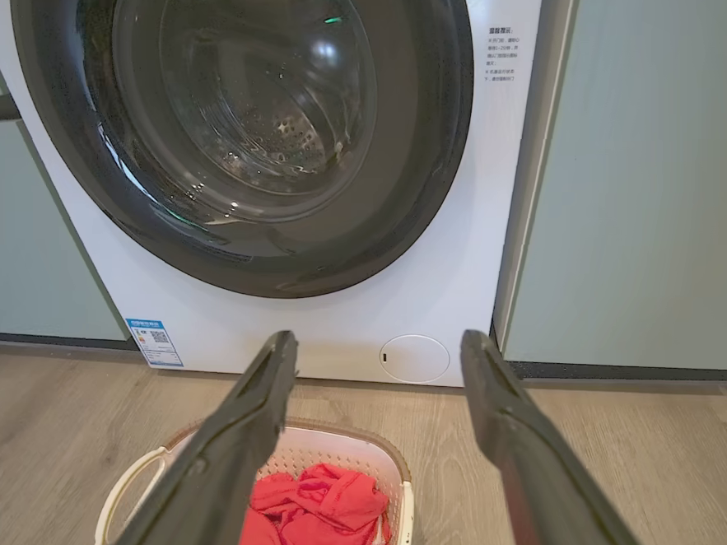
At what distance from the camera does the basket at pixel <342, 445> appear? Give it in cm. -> 48.4 cm
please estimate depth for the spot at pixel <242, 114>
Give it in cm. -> 50.0 cm
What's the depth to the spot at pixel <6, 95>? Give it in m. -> 0.493 m
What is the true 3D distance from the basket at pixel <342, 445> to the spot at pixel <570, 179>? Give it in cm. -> 41.9 cm
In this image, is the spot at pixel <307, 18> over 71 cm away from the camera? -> no
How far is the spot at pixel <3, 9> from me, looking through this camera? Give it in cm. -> 42.4 cm
